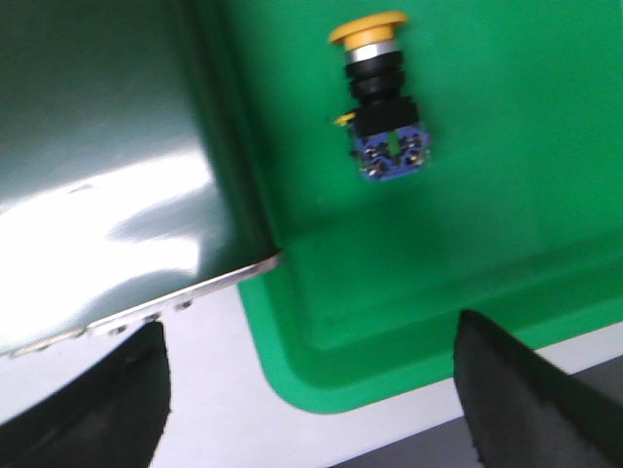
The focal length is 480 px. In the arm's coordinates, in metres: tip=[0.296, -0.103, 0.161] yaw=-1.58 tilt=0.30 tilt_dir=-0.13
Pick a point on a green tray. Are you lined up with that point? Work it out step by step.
Green tray: pixel (507, 229)
Where the gripper would land: (307, 264)
Gap right in the image ≈ 0.114 m
Gap up in the image ≈ 0.016 m
Image right, in the arm's axes = (cos(yaw), sin(yaw)) = (cos(-1.58), sin(-1.58)) = (-0.009, -1.000)
Image up, in the arm's axes = (-sin(yaw), cos(yaw)) = (1.000, -0.009)
Move = gap right × image right + gap up × image up = 0.114 × (-0.009, -1.000) + 0.016 × (1.000, -0.009) = (0.015, -0.114) m
Goal = tip + move = (0.296, -0.103) + (0.015, -0.114) = (0.311, -0.217) m
Length of the move = √(0.015² + (-0.114)²) = 0.115 m
Lined up (within 0.02 m)? 0.115 ≥ 0.02, so no
